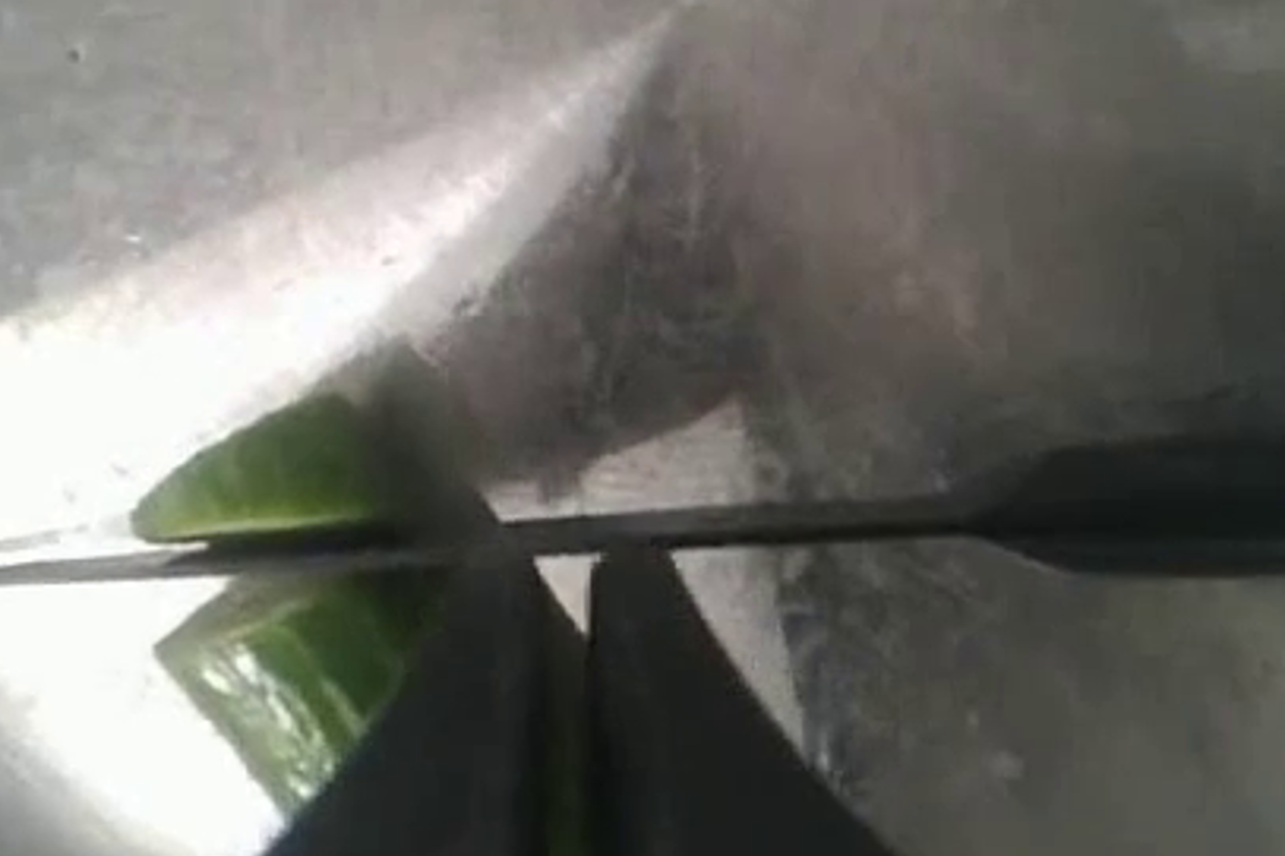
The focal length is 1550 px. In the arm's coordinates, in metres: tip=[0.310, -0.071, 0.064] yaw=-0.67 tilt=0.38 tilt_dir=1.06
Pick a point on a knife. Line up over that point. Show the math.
Knife: at (803, 519)
Spot straight below the gripper: (587, 555)
Offset right in the picture ≈ 0.023 m
Offset up in the picture ≈ 0.004 m
Picture right, in the arm's axes = (cos(yaw), sin(yaw)) = (cos(-0.67), sin(-0.67)) = (0.784, -0.621)
Picture up, in the arm's axes = (-sin(yaw), cos(yaw)) = (0.621, 0.784)
Move = offset right × picture right + offset up × picture up = 0.023 × (0.784, -0.621) + 0.004 × (0.621, 0.784) = (0.021, -0.011) m
New position = tip + move = (0.310, -0.071) + (0.021, -0.011) = (0.331, -0.082) m
Distance to move = √(0.021² + (-0.011)²) = 0.024 m
Lined up already (within 0.02 m)? 0.024 ≥ 0.02, so no
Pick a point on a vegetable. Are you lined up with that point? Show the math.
Vegetable: at (269, 478)
Spot straight below the gripper: (587, 555)
Offset right in the picture ≈ -0.027 m
Offset up in the picture ≈ 0.012 m
Picture right, in the arm's axes = (cos(yaw), sin(yaw)) = (cos(-0.67), sin(-0.67)) = (0.784, -0.621)
Picture up, in the arm's axes = (-sin(yaw), cos(yaw)) = (0.621, 0.784)
Move = offset right × picture right + offset up × picture up = -0.027 × (0.784, -0.621) + 0.012 × (0.621, 0.784) = (-0.014, 0.026) m
New position = tip + move = (0.310, -0.071) + (-0.014, 0.026) = (0.296, -0.045) m
Distance to move = √((-0.014)² + 0.026²) = 0.030 m
Lined up (within 0.02 m)? 0.030 ≥ 0.02, so no
